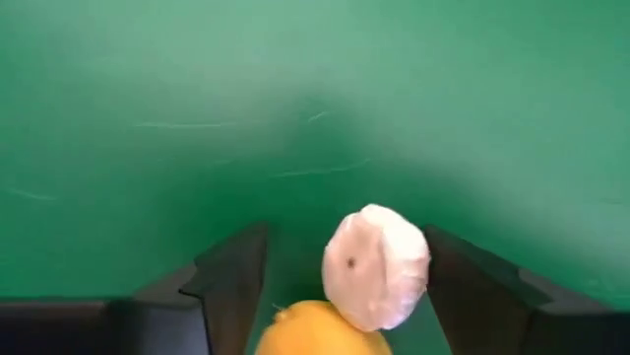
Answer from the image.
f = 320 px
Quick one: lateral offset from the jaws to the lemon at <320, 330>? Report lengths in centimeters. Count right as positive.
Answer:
-0.9
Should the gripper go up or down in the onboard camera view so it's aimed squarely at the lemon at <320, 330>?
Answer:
down
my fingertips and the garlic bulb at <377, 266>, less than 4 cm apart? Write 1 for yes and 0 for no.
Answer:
1
